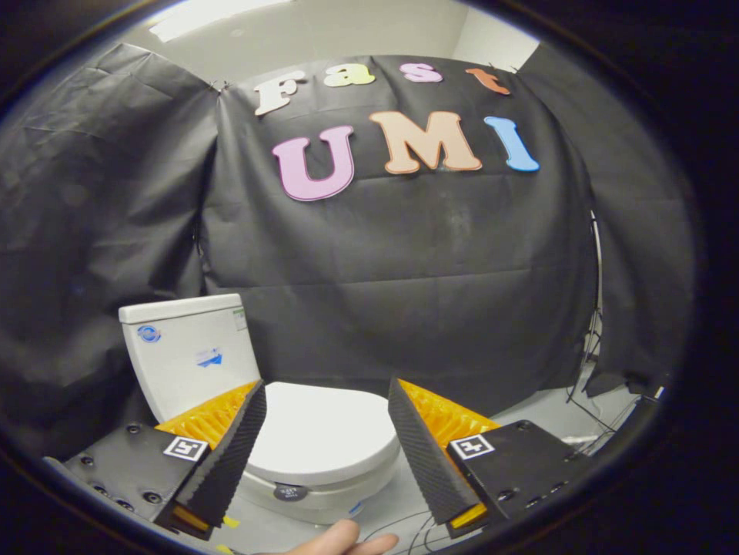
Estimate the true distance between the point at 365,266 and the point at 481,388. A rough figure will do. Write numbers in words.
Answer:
sixty-four centimetres
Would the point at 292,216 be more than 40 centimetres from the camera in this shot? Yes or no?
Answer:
yes
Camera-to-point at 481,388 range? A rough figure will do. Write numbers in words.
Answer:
seventy-five centimetres
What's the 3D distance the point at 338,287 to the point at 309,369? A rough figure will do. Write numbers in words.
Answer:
thirty-five centimetres
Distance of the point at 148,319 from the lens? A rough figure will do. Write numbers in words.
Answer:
thirty-seven centimetres
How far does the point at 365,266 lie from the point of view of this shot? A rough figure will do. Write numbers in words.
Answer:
seventy-eight centimetres
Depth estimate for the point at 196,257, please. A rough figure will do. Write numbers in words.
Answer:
seventy-eight centimetres
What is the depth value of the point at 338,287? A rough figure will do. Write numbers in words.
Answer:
seventy-nine centimetres
